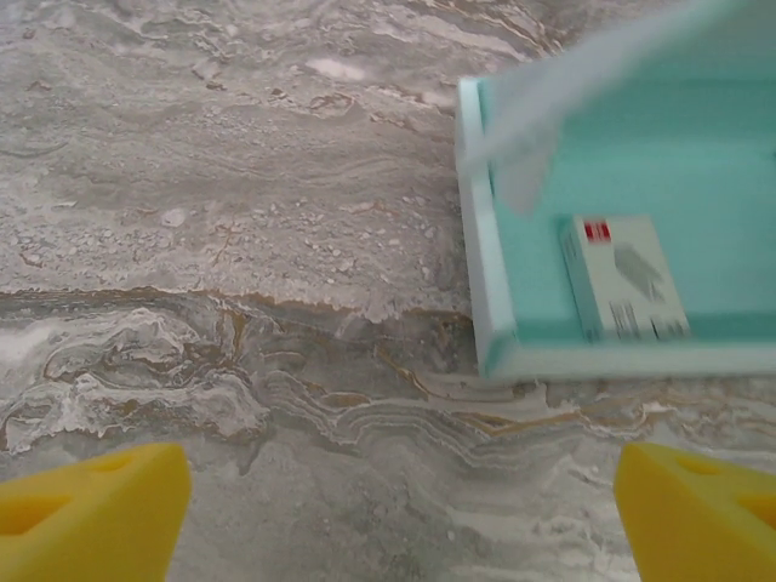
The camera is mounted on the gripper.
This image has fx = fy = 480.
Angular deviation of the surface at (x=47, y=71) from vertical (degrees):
90 degrees
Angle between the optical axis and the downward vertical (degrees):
26 degrees
